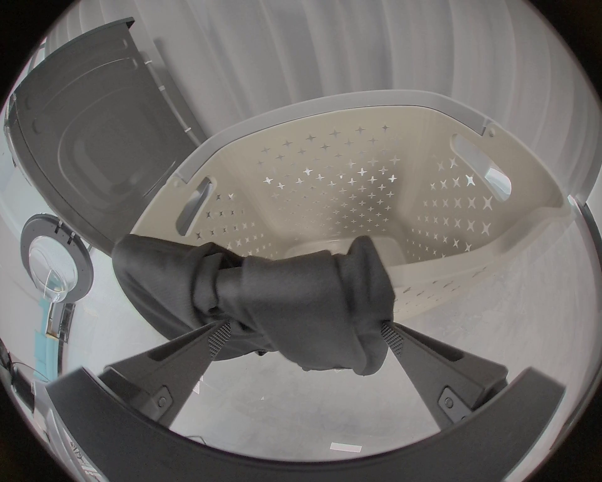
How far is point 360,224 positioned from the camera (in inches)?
15.82

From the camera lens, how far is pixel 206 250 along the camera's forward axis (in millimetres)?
104

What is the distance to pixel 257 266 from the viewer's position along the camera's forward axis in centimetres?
8.4

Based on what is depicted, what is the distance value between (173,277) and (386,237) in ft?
1.50

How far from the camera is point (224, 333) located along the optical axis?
8.8cm

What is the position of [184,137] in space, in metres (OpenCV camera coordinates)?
(-0.338, -0.300, 0.357)

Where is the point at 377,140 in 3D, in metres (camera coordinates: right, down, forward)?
(0.122, -0.163, 0.223)

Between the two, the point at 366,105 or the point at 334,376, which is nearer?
the point at 366,105

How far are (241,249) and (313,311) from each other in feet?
0.83

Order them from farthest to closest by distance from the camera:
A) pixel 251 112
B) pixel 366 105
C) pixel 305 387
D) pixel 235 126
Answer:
1. pixel 251 112
2. pixel 305 387
3. pixel 235 126
4. pixel 366 105

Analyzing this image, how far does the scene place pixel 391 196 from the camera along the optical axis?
0.31 meters

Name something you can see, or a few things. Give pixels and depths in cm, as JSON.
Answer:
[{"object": "basket", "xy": [351, 104], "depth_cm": 18.8}, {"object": "bunched garment", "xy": [295, 300], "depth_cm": 7.3}]

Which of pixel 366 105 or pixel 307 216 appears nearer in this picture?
pixel 366 105

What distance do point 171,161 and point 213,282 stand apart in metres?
0.45

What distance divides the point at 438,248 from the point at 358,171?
0.644 feet

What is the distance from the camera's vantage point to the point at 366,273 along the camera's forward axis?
6.8 cm

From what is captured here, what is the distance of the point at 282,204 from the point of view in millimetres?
357

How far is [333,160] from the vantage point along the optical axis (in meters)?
0.27
